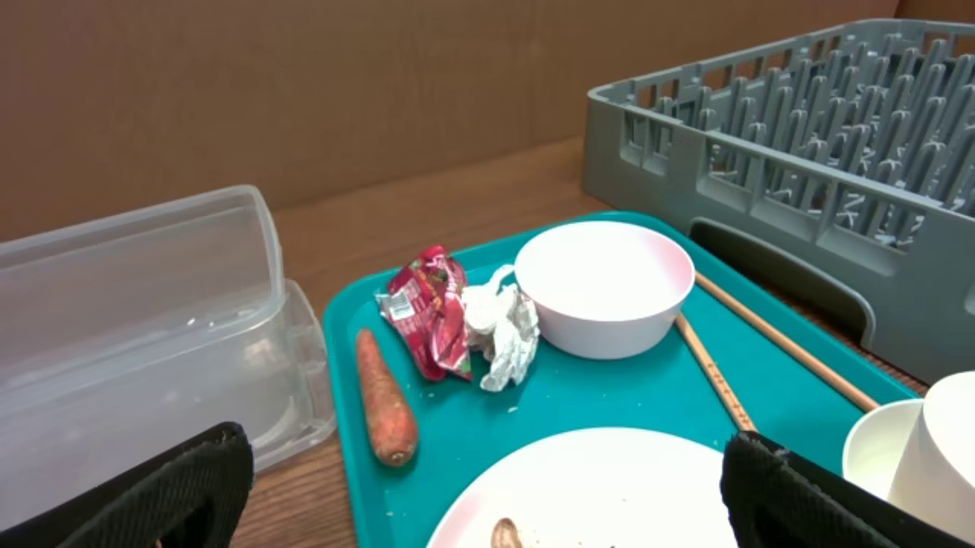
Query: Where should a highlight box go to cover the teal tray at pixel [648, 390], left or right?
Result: right
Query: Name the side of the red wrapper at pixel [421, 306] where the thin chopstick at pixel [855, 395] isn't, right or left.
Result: left
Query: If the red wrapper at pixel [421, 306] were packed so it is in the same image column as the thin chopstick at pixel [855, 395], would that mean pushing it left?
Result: no
